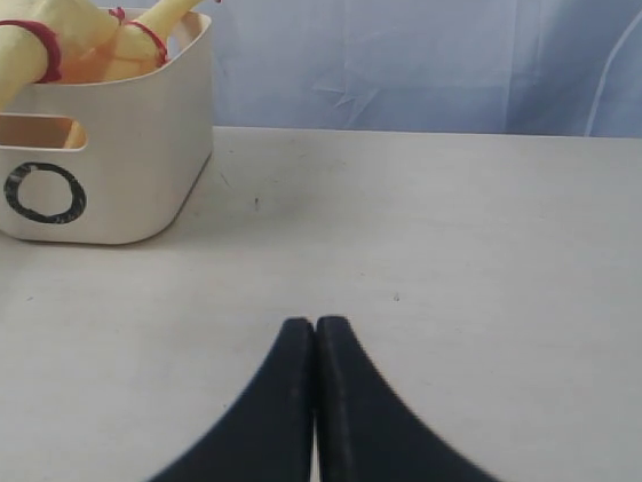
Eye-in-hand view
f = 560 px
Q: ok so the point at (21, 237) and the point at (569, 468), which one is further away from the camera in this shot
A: The point at (21, 237)
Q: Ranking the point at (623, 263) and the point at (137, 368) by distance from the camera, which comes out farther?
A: The point at (623, 263)
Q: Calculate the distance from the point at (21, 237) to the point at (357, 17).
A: 479mm
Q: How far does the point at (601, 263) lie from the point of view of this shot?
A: 468mm
